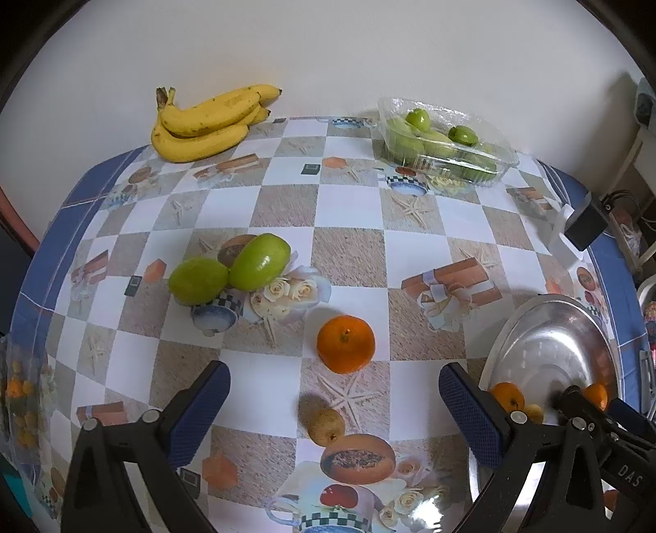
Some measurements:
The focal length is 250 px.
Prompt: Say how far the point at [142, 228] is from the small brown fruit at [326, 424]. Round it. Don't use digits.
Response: thirty centimetres

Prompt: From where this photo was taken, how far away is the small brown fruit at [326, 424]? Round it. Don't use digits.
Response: fourteen centimetres

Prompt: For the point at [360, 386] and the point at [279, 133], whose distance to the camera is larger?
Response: the point at [279, 133]

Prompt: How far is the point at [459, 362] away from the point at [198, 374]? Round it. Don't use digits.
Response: twenty-one centimetres

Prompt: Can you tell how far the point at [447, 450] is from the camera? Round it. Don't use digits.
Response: fourteen centimetres

